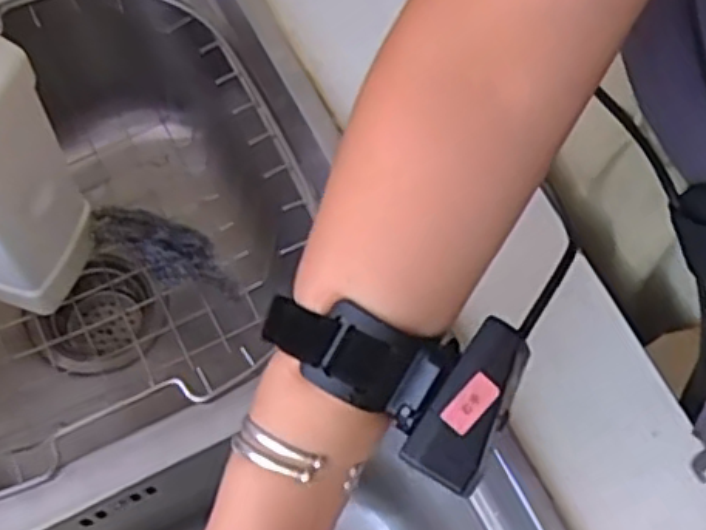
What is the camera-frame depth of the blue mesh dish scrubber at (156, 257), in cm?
59.6
